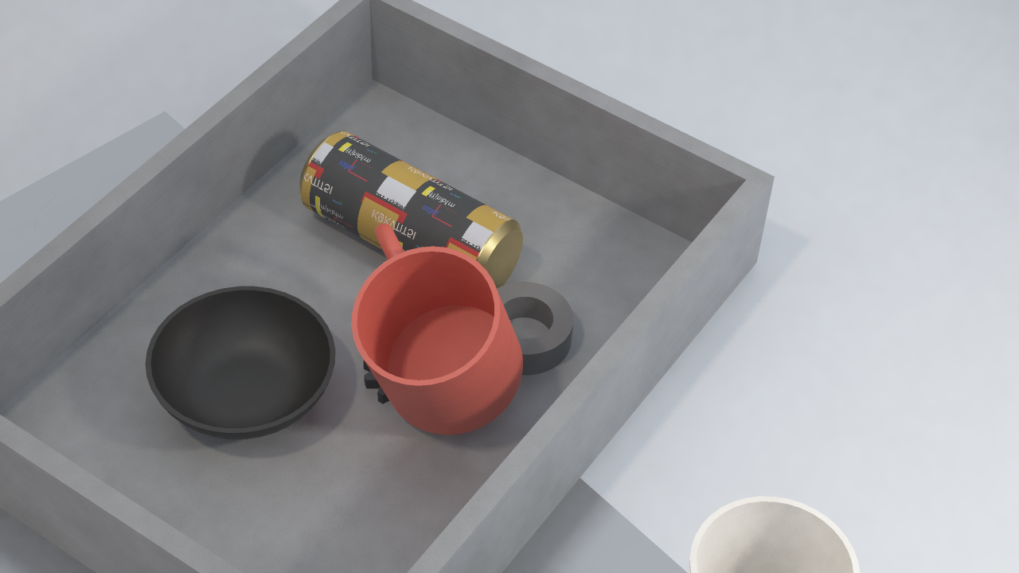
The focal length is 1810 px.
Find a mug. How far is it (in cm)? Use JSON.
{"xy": [436, 337], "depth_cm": 102.7}
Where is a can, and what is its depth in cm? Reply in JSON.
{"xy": [405, 203], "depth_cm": 106.2}
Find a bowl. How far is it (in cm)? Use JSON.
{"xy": [240, 362], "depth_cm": 103.8}
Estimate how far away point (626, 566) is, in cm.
96.5
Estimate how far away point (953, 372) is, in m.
1.064
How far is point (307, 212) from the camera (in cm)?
112.3
